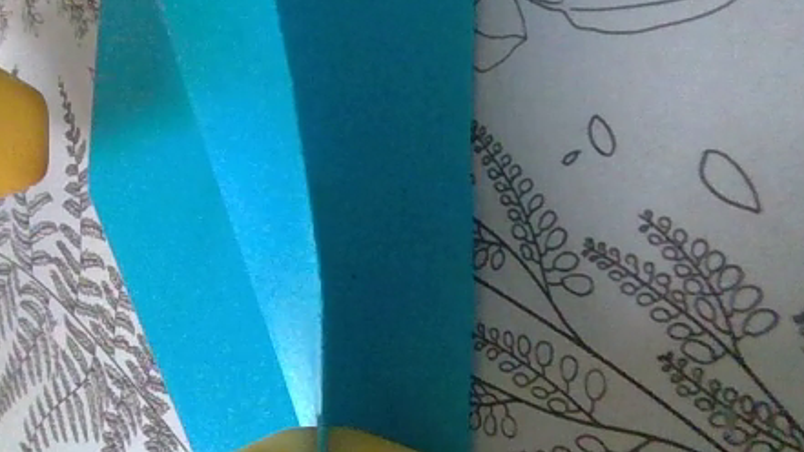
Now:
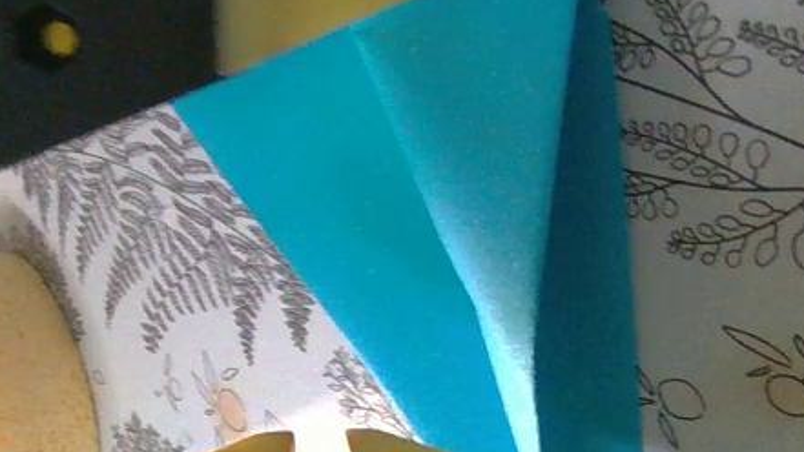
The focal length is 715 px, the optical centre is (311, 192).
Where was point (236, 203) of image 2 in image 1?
[118, 333]
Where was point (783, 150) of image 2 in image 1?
[619, 385]
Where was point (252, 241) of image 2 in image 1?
[127, 377]
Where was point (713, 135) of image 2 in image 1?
[555, 355]
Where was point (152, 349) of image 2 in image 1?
out of view
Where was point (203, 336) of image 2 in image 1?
out of view
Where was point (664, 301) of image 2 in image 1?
out of view
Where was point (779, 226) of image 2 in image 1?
out of view
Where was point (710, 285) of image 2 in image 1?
out of view
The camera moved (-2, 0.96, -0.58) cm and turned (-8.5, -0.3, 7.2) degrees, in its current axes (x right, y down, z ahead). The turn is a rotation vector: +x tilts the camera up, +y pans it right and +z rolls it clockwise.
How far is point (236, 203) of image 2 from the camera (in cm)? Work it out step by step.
Match in image 1: (118, 333)
Lens distortion: small
Corrected for the turn = (118, 333) rotated by (8.5, 0.3, -7.2) degrees = (138, 248)
Shift in x = 138 - 236 = -98 px
Pixels from centre = 138 - 311 = -173 px
Depth = (focal length * move right - pixels from centre * move ahead) / shift = (715 * (-2) - (-173) * (-0.58)) / (-98) = (-1430 - 100.34) / (-98) = -1530.34 / (-98) = 15.6 cm
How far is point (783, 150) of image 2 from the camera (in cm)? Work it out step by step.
Match in image 1: (619, 385)
Lens distortion: small
Corrected for the turn = (619, 385) rotated by (8.5, 0.3, -7.2) degrees = (631, 236)
Shift in x = 631 - 783 = -152 px
Pixels from centre = 631 - 311 = 320 px
Depth = (focal length * move right - pixels from centre * move ahead) / shift = (715 * (-2) - 320 * (-0.58)) / (-152) = (-1430 - (-185.6)) / (-152) = -1244.4 / (-152) = 8.2 cm
